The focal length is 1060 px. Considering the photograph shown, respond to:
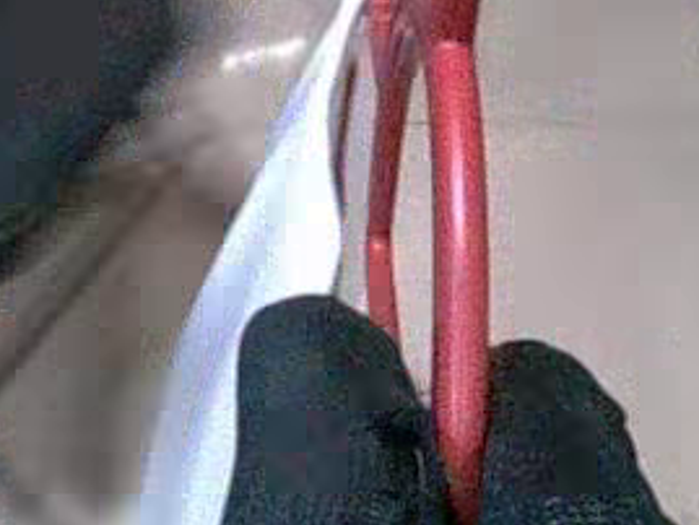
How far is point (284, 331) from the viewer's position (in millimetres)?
86

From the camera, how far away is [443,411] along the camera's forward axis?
0.080 metres

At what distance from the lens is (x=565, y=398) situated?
0.078m

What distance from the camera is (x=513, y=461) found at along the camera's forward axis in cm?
7.2
